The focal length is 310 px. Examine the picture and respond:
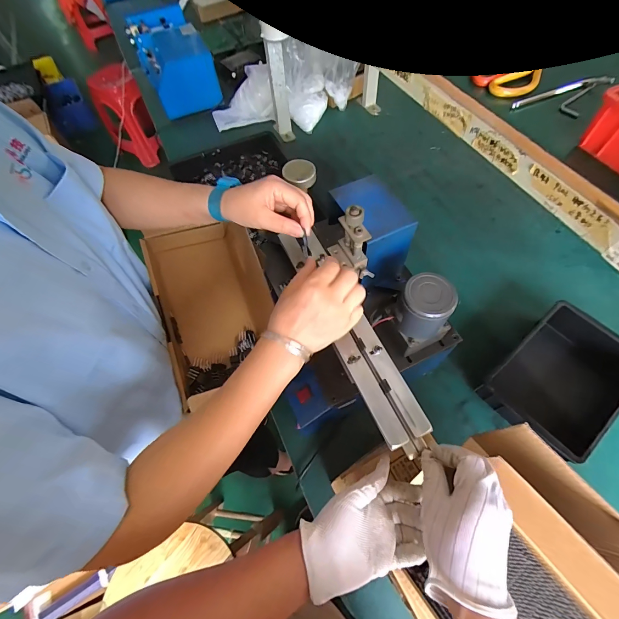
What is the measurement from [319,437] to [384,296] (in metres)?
0.324

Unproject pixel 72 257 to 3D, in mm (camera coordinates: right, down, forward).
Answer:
(-252, -55, 339)

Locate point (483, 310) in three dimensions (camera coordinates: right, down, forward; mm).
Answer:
(444, 4, 783)

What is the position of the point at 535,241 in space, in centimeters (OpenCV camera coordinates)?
(65.3, -19.7, 88.2)

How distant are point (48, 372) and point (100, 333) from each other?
61 mm

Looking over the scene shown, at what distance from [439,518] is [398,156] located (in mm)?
1144

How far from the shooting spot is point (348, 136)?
1.207 meters

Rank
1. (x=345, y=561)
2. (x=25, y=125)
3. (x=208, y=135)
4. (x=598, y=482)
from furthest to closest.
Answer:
(x=208, y=135) → (x=598, y=482) → (x=25, y=125) → (x=345, y=561)

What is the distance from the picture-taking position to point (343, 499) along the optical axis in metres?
0.332

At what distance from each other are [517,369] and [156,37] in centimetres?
174.9

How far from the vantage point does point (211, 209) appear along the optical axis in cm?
43.3

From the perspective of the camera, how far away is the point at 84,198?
1.284 ft

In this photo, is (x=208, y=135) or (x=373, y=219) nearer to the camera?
(x=373, y=219)

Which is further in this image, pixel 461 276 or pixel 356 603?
pixel 461 276

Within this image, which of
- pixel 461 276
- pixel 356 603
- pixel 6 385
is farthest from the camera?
pixel 461 276

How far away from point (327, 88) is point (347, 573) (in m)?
1.450

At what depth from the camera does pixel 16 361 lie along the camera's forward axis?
24.6 centimetres

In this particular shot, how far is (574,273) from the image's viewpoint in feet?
2.678

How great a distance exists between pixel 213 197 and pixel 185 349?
28.5 centimetres

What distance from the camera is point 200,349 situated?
591 mm

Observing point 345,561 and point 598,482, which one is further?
point 598,482

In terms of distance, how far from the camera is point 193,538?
0.681 m

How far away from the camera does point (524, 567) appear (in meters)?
0.379
